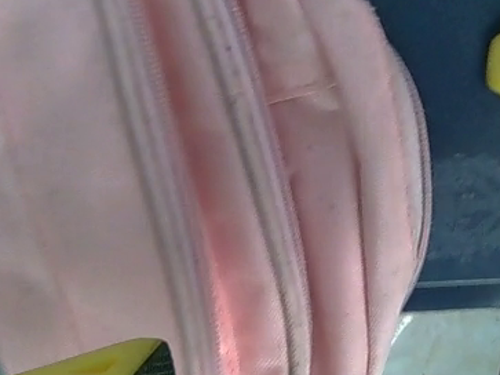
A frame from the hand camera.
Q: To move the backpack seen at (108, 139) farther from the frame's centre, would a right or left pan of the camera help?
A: Right.
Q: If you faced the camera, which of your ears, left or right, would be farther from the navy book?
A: Right.
